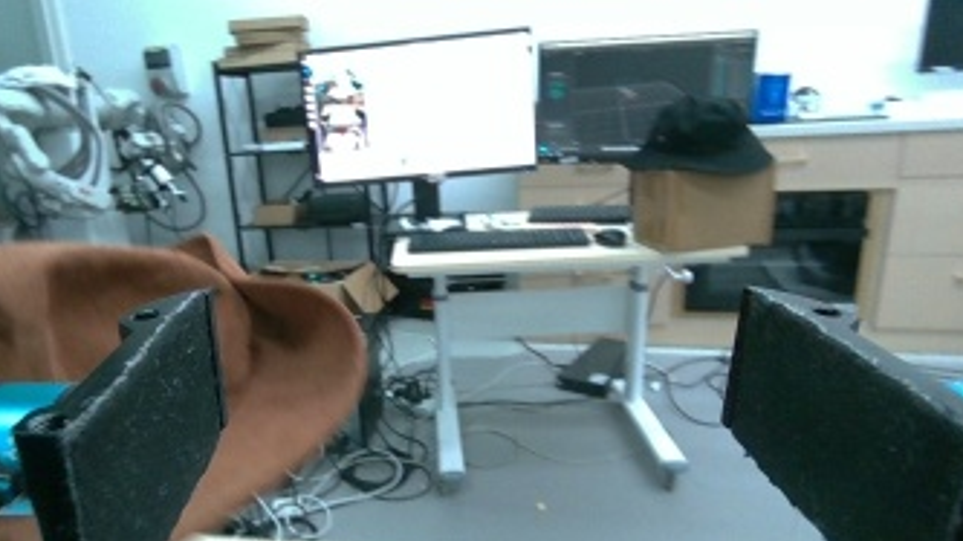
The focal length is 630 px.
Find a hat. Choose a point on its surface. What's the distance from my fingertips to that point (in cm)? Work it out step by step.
Where the fingertips would meet: pixel (456, 334), depth ≈ 11.2 cm
Hat: pixel (704, 140), depth ≈ 136.9 cm
Forward = object depth − fingertip depth = 136.9 − 11.2 = 125.7 cm
Right of the fingertips ≈ 64.1 cm
Down from the fingertips ≈ -35.0 cm
Total distance = √(forward² + right² + down²) = √(125.7² + 64.1² + (-35.0)²) = 145.4 cm
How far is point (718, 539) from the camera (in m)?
1.502
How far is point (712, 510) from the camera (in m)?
1.606
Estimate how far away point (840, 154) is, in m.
2.266
